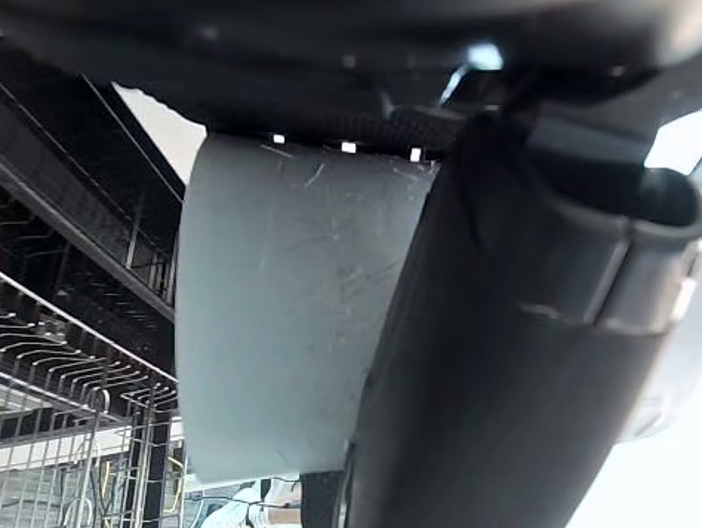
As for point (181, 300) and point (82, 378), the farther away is point (82, 378).
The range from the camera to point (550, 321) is 5.2 centimeters.
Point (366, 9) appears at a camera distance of 4.5 centimeters.
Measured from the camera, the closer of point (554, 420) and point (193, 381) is point (554, 420).
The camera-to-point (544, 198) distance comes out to 4.9 centimeters.
